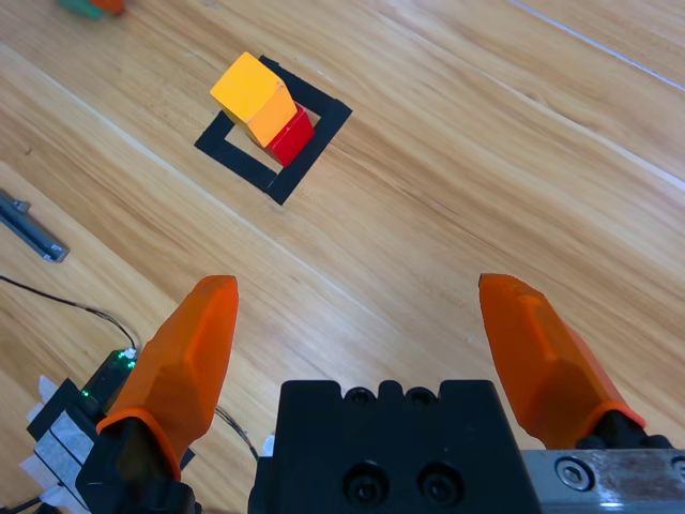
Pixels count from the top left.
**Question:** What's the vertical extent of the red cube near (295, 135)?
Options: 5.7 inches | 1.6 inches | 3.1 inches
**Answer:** 1.6 inches

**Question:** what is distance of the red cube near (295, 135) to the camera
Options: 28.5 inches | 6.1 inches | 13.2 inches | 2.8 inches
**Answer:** 13.2 inches

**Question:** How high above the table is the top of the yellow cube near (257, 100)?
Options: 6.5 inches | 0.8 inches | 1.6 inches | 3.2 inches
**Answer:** 3.2 inches

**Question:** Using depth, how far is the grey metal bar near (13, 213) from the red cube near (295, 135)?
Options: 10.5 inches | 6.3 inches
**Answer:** 10.5 inches

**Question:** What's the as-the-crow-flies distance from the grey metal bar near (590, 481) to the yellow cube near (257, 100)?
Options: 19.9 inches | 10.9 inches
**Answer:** 10.9 inches

